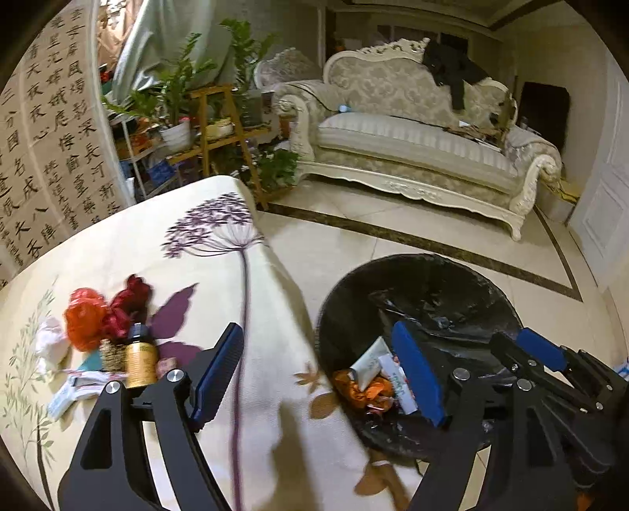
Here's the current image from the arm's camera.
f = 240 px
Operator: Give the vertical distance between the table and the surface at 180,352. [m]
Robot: 0.000 m
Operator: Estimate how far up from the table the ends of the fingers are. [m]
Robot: 0.030 m
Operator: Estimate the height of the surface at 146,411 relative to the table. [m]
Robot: 0.072 m
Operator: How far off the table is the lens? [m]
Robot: 0.147 m
